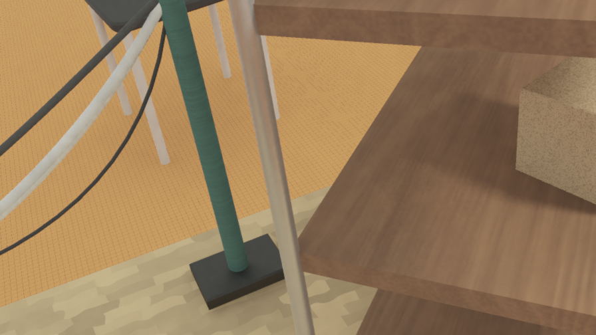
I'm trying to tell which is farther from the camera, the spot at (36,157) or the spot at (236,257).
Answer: The spot at (36,157).
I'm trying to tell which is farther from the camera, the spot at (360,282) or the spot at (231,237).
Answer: The spot at (231,237).
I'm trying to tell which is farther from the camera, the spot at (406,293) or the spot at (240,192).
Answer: The spot at (240,192).
